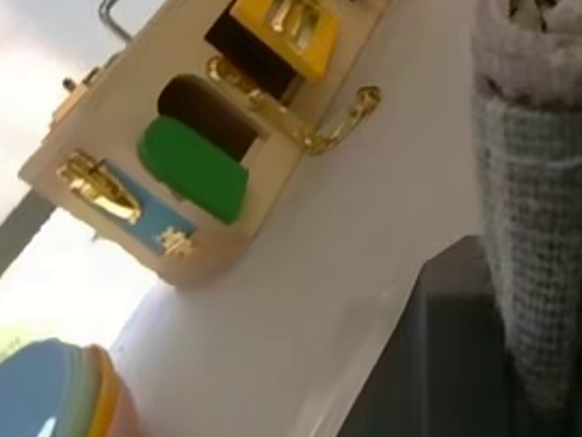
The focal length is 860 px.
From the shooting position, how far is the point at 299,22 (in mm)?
619

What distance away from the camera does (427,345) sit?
0.067 metres

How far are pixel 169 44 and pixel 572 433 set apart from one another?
1.764 ft

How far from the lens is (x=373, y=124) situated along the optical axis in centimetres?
51.0

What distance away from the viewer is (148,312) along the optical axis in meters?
0.722

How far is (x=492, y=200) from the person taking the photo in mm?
63

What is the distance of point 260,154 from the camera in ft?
1.900

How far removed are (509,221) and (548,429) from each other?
0.69 inches

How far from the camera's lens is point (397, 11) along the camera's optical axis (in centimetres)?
66.5

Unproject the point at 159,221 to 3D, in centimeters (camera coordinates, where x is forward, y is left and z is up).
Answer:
(54.9, 7.9, -0.2)

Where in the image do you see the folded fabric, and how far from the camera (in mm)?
[572, 167], 58 mm

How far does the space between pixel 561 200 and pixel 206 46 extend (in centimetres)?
54.3

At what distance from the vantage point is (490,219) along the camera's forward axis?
64mm

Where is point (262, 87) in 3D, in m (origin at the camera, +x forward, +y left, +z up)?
(0.588, 0.017, 0.089)
